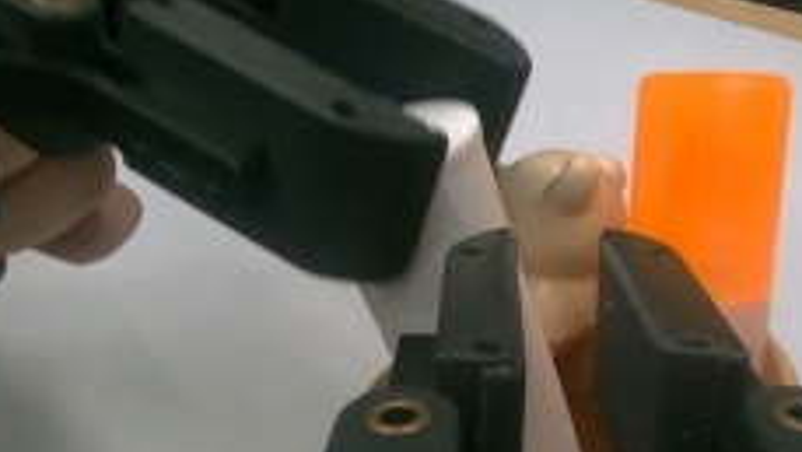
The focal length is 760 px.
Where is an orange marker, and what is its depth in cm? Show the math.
Position in the image: (712, 113)
Edge pixels: (632, 208), (778, 222)
Apparent size = √((778 − 632)² + (222 − 208)²) = 147 px
True size ≈ 2.3 cm
Distance from the camera = focal length × true size / apparent size = 760 × 2.3 / 147 = 11.9 cm
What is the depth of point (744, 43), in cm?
46.0
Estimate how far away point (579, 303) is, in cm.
12.7
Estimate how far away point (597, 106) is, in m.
0.395
